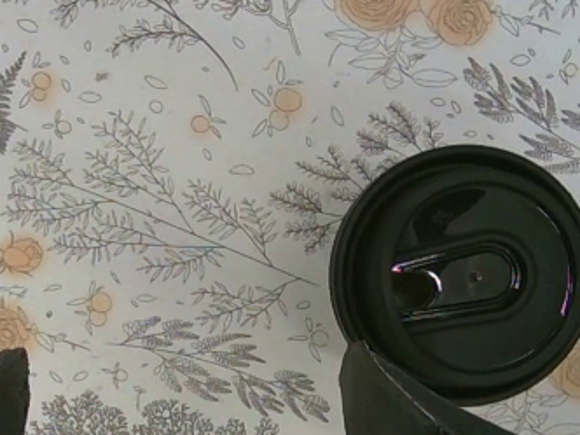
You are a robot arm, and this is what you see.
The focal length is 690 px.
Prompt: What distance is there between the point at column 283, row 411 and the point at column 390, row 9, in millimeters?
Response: Straight line: 196 mm.

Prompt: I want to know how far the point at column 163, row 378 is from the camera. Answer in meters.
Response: Around 0.323 m.

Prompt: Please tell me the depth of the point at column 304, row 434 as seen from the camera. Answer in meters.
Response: About 0.329 m from the camera.

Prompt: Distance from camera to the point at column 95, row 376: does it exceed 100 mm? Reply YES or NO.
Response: YES

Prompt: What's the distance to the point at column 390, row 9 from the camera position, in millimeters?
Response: The depth is 337 mm.

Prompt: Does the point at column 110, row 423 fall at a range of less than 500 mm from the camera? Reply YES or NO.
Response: YES

